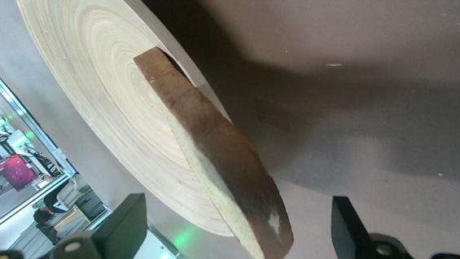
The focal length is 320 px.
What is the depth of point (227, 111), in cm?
25.0
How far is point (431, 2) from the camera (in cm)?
11.6
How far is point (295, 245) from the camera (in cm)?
30.7
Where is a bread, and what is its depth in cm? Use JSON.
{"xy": [223, 160], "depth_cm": 14.6}
